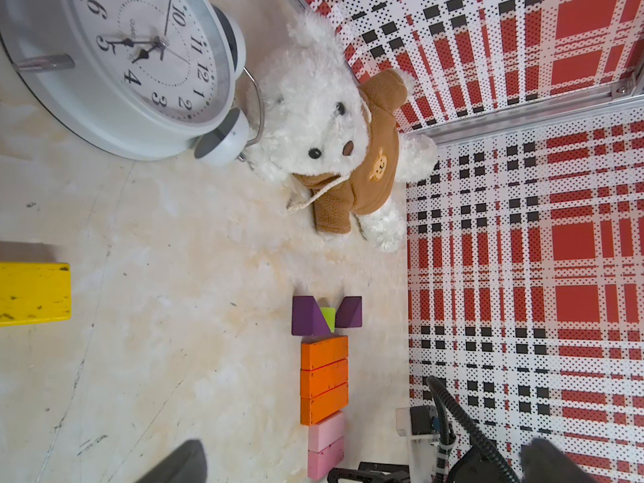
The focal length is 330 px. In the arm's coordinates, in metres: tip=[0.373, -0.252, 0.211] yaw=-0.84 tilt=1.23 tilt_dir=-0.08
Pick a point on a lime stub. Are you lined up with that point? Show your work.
Lime stub: at (329, 319)
Where the gripper would land if it went straight down: (42, 413)
Gap right in the image ≈ 0.257 m
Gap up in the image ≈ 0.071 m
Image right, in the arm's axes = (cos(yaw), sin(yaw)) = (cos(-0.84), sin(-0.84)) = (0.667, -0.745)
Image up, in the arm's axes = (-sin(yaw), cos(yaw)) = (0.745, 0.667)
Move = gap right × image right + gap up × image up = 0.257 × (0.667, -0.745) + 0.071 × (0.745, 0.667) = (0.224, -0.144) m
Target = tip + move = (0.373, -0.252) + (0.224, -0.144) = (0.597, -0.396) m
Length of the move = √(0.224² + (-0.144)²) = 0.266 m
Lined up (within 0.02 m)? 0.266 ≥ 0.02, so no
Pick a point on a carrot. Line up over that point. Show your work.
Carrot: at (324, 377)
Where the gripper would land if it went straight down: (42, 413)
Gap right in the image ≈ 0.257 m
Gap up in the image ≈ 0.005 m
Image right, in the arm's axes = (cos(yaw), sin(yaw)) = (cos(-0.84), sin(-0.84)) = (0.667, -0.745)
Image up, in the arm's axes = (-sin(yaw), cos(yaw)) = (0.745, 0.667)
Move = gap right × image right + gap up × image up = 0.257 × (0.667, -0.745) + 0.005 × (0.745, 0.667) = (0.175, -0.188) m
Target = tip + move = (0.373, -0.252) + (0.175, -0.188) = (0.548, -0.440) m
Length of the move = √(0.175² + (-0.188)²) = 0.257 m
Lined up to begin with (within 0.02 m)? 0.257 ≥ 0.02, so no
